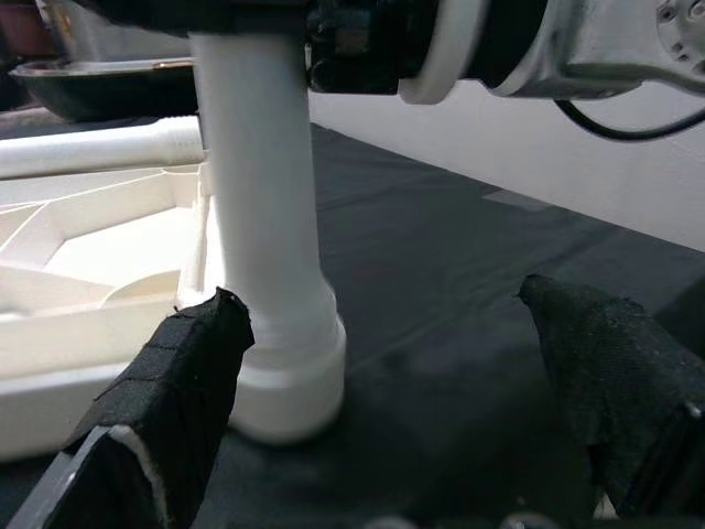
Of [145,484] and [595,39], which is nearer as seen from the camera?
[145,484]

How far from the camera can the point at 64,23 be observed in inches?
31.25

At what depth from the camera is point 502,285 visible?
0.300 meters

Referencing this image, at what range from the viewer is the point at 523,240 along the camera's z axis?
36.6 cm

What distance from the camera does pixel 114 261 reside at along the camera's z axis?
309 mm

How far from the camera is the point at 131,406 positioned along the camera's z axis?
6.3cm

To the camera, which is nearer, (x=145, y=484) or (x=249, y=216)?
(x=145, y=484)

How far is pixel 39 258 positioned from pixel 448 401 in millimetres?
287

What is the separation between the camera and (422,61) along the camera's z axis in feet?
0.447

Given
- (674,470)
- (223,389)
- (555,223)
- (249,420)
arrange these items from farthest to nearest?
(555,223) → (249,420) → (223,389) → (674,470)

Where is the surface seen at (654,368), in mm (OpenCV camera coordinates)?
(44, 15, 67)

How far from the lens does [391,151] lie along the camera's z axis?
2.155ft

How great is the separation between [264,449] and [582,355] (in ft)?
0.466

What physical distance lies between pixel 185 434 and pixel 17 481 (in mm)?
150

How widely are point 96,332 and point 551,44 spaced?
194mm

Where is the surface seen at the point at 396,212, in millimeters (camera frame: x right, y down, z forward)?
(35, -50, 421)

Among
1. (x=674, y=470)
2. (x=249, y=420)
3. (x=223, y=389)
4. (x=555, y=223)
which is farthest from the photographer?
(x=555, y=223)

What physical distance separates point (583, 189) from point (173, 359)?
0.473 m

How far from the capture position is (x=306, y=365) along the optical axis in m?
0.178

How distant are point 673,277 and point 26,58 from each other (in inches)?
49.88

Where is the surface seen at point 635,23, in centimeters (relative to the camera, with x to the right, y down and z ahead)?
(8.8, -7.7, 14.2)

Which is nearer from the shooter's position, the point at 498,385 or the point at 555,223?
the point at 498,385

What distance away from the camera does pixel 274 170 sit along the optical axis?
0.147 metres
